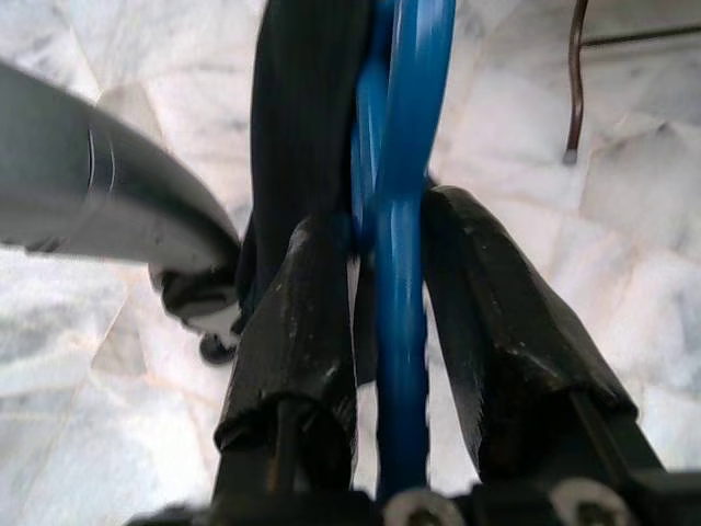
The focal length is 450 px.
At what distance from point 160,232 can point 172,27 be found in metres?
0.960

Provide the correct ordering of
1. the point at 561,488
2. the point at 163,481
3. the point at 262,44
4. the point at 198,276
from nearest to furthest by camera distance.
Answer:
the point at 561,488, the point at 262,44, the point at 198,276, the point at 163,481

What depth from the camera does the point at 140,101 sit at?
0.947m

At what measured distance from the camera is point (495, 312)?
0.199ft

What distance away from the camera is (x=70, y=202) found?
23.1cm

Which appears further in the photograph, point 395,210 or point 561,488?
point 395,210

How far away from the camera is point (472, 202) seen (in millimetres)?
83

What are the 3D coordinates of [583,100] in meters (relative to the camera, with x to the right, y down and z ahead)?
(0.482, -0.329, 0.909)

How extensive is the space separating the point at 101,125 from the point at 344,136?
19.6 centimetres

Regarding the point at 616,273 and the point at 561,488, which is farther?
the point at 616,273

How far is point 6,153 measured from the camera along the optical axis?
19.6 centimetres

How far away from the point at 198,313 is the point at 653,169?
0.910 m

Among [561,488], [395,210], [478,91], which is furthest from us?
[478,91]

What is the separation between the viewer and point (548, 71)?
97.6 centimetres

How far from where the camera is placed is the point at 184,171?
0.310 metres

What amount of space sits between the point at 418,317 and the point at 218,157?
87.9 cm

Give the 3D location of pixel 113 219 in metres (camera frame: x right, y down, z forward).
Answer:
(-0.139, -0.023, 0.258)

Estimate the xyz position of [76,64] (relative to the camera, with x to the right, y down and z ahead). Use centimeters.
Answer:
(-62.0, -44.1, 99.2)

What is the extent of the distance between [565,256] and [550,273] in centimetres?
4.6

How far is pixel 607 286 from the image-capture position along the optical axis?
0.782 metres

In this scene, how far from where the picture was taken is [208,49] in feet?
3.304

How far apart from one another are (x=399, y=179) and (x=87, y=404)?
82.3cm

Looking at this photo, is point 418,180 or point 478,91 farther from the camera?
point 478,91
